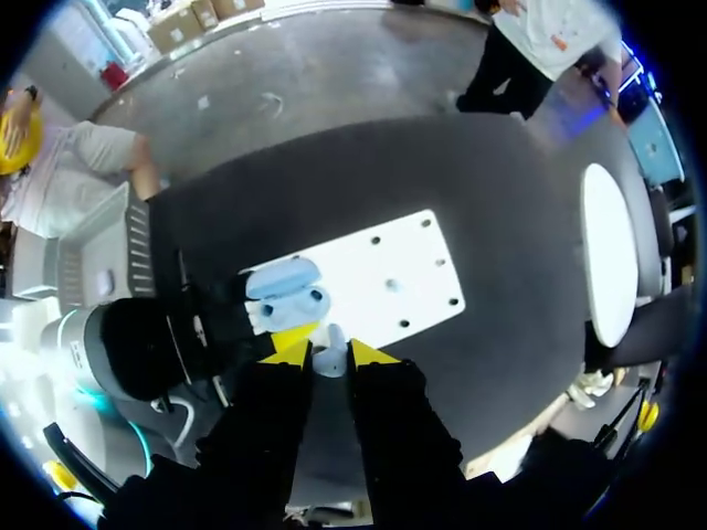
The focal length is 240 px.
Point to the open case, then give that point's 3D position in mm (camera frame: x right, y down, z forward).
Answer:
(285, 294), at (-34, 23, 143)

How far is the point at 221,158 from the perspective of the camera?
1142 mm

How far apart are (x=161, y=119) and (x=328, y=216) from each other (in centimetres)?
193.6

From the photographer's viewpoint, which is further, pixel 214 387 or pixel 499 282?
pixel 499 282

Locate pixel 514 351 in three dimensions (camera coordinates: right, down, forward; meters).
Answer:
(0.299, 0.162, 0.295)

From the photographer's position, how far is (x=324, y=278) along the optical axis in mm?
308

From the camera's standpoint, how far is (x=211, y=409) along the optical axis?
27.7 cm

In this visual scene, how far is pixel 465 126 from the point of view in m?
0.349

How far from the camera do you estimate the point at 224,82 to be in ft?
4.050

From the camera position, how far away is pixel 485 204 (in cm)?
32.9

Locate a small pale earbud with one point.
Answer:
(328, 360)

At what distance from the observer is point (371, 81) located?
1201 millimetres

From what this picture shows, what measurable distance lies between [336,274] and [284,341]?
165 mm

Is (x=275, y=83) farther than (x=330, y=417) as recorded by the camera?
Yes

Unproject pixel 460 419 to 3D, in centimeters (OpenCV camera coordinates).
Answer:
(20.0, 26.9, 28.2)

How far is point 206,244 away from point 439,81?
175.5 centimetres

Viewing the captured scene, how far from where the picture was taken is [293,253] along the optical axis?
0.317 metres

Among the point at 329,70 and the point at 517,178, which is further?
the point at 329,70

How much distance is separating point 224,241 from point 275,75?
157.5 centimetres
